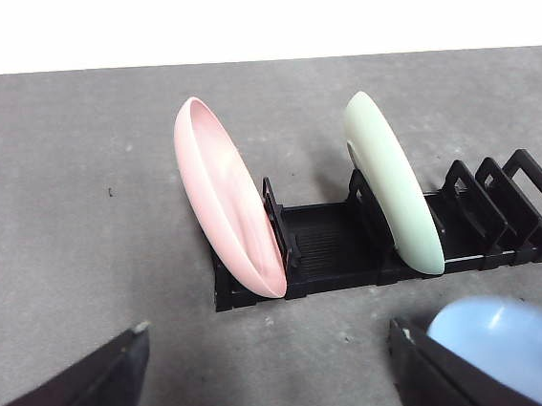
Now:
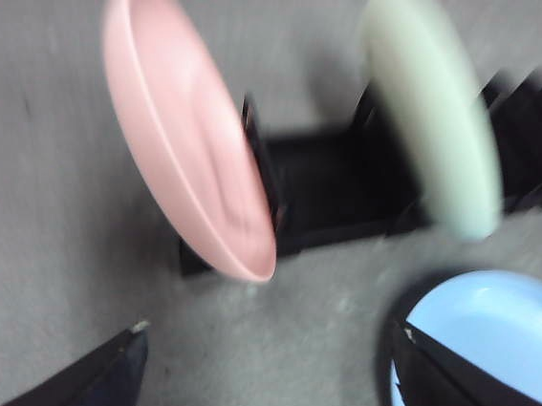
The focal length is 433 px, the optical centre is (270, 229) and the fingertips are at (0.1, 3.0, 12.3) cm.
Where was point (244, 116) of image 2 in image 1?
[263, 192]
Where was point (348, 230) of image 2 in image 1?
[345, 278]
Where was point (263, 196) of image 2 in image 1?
[277, 249]
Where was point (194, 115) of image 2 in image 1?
[228, 193]
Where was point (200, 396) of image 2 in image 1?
[227, 399]
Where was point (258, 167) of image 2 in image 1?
[273, 229]
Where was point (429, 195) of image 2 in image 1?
[396, 244]
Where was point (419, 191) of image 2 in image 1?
[391, 243]
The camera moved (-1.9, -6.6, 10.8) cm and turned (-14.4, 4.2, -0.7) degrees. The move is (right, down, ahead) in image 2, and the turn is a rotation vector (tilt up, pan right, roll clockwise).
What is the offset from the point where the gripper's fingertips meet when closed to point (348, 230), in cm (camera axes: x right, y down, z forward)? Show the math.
Match in image 1: (345, 278)
Lens distortion: small
Without the rotation = (345, 278) rotated by (14.4, -4.2, 0.7) degrees = (313, 169)
Parallax in y = 169 - 230 = -61 px
Pixels from centre = 169 - 229 = -60 px
Depth = (focal length · move down - pixels from centre · move ahead) / parallax = (433 · (-6.6) - (-60) · 10.8) / (-61) = (-2857.8 - (-648)) / (-61) = -2209.8 / (-61) = 36.2 cm
Right of the camera = (x - centre x) · depth / focal length = (348 - 270) · 36.2 / 433 = 6.5 cm
Down from the camera = (y - centre y) · depth / focal length = (230 - 229) · 36.2 / 433 = 0.1 cm
From the fingertips = (right, down, depth) - fingertips = (6.5, 0.1, 36.2) - (0.1, 3.0, 12.3) = (6.4, -2.9, 23.9) cm
Between the fingers? no
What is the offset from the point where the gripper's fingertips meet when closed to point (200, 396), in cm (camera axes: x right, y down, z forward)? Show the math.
Match in image 1: (227, 399)
Lens distortion: small
Without the rotation = (227, 399) rotated by (14.4, -4.2, 0.7) degrees = (197, 283)
Parallax in y = 283 - 396 = -113 px
Pixels from centre = 283 - 229 = 54 px
Depth = (focal length · move down - pixels from centre · move ahead) / parallax = (433 · (-6.6) - 54 · 10.8) / (-113) = (-2857.8 - 583.2) / (-113) = -3441 / (-113) = 30.5 cm
Right of the camera = (x - centre x) · depth / focal length = (200 - 270) · 30.5 / 433 = -4.9 cm
Down from the camera = (y - centre y) · depth / focal length = (396 - 229) · 30.5 / 433 = 11.8 cm
From the fingertips = (right, down, depth) - fingertips = (-4.9, 11.8, 30.5) - (0.1, 3.0, 12.3) = (-5.0, 8.8, 18.2) cm
Between the fingers? no
